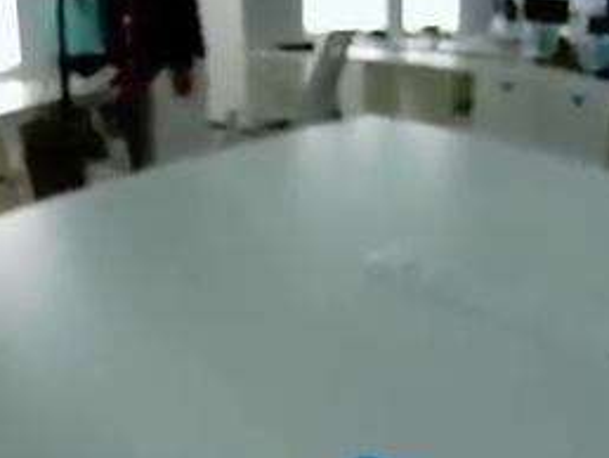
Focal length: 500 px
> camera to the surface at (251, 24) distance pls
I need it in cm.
355.2 centimetres.
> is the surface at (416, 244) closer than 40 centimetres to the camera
Nope.
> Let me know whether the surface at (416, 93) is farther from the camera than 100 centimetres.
Yep.
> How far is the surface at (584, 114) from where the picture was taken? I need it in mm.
2098 millimetres.
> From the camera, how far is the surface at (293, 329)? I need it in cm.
37.2 centimetres.
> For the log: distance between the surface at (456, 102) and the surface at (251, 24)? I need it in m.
1.651 metres.
